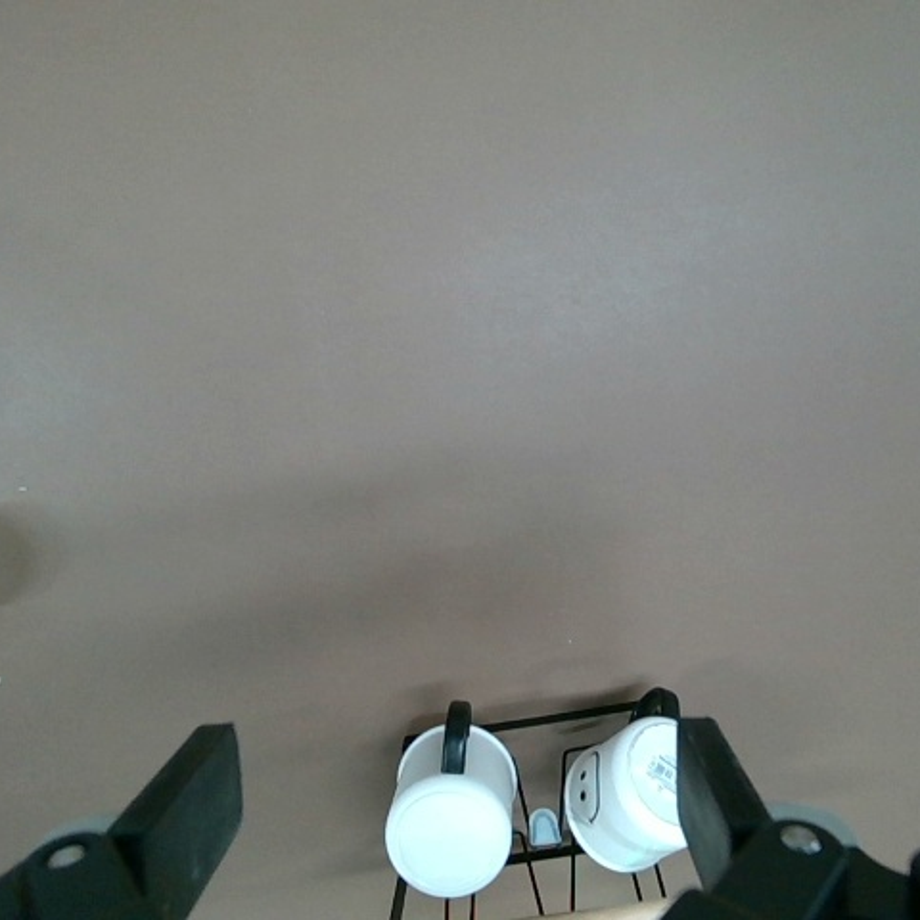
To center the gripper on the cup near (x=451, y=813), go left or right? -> left
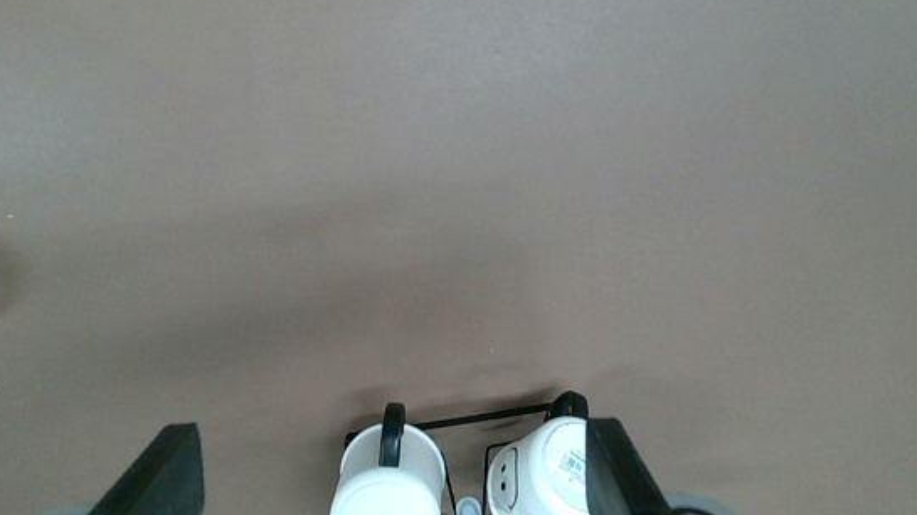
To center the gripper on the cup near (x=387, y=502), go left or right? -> left
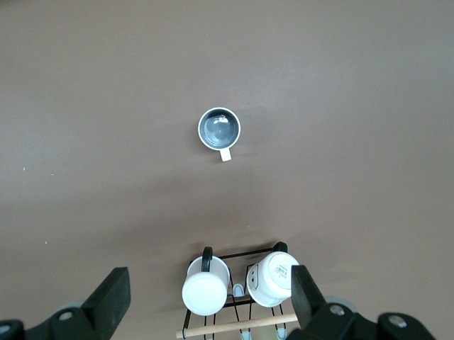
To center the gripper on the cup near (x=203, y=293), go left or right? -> left
